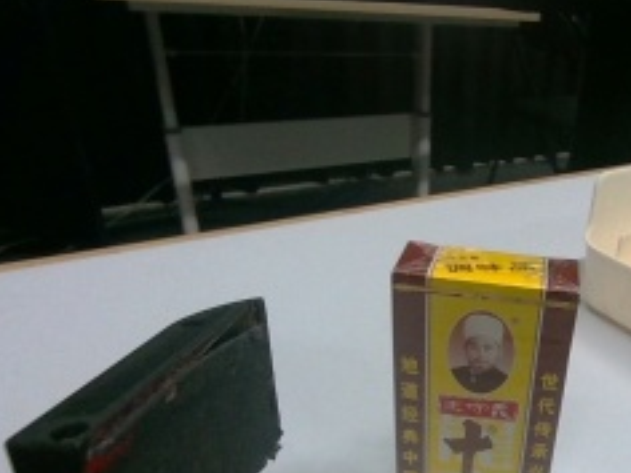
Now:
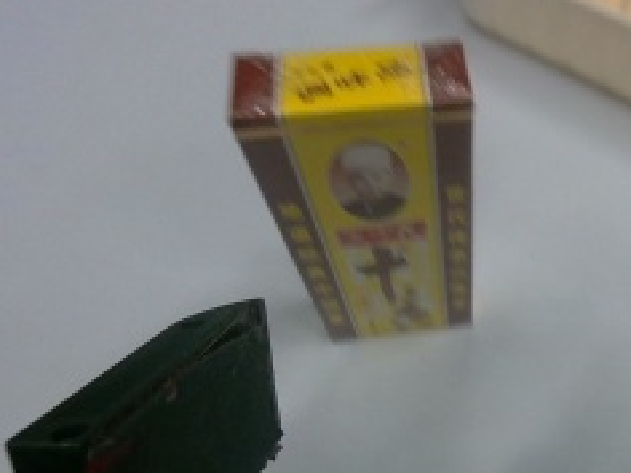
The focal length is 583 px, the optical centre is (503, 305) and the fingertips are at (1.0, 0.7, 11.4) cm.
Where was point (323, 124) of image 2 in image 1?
[459, 289]
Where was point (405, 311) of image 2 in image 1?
out of view
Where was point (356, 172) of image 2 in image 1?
[473, 338]
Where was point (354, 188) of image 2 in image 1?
[466, 353]
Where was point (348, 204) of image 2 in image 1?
[458, 369]
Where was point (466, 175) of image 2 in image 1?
[563, 365]
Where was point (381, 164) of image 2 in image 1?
[494, 335]
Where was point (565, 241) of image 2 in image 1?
out of view
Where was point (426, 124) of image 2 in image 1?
[538, 307]
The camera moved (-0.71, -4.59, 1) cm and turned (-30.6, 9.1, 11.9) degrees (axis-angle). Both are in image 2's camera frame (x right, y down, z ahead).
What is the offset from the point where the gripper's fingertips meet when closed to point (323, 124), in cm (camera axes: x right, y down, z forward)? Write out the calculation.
Match in image 1: (459, 289)
Lens distortion: small
With the camera's turn undone = (459, 289) rotated by (30.6, -9.1, -11.9) degrees = (305, -42)
Disparity in y = -42 - 124 = -166 px
Pixels from centre = -42 - 305 = -347 px
Depth = (focal length · move down - pixels from centre · move ahead) / disparity = (583 · (-4.59) - (-347) · 1) / (-166) = (-2675.97 - (-347)) / (-166) = -2328.97 / (-166) = 14.0 cm
Right of the camera = (x - centre x) · depth / focal length = (323 - 503) · 14.0 / 583 = -4.3 cm
Down from the camera = (y - centre y) · depth / focal length = (124 - 305) · 14.0 / 583 = -4.3 cm
From the fingertips = (right, down, depth) - fingertips = (-4.3, -4.3, 14.0) - (1.0, 0.7, 11.4) = (-5.3, -5.0, 2.6) cm
Between the fingers? no
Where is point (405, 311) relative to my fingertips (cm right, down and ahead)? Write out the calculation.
Match in image 1: out of view, so can't triangulate
Estimated depth ≈ 22.9 cm
Right of the camera = (x - centre x) · depth / focal length = (405 - 503) · 22.9 / 583 = -3.8 cm
Down from the camera = (y - centre y) · depth / focal length = (311 - 305) · 22.9 / 583 = 0.2 cm
From the fingertips = (right, down, depth) - fingertips = (-3.8, 0.2, 22.9) - (1.0, 0.7, 11.4) = (-4.8, -0.5, 11.5) cm
Between the fingers? no
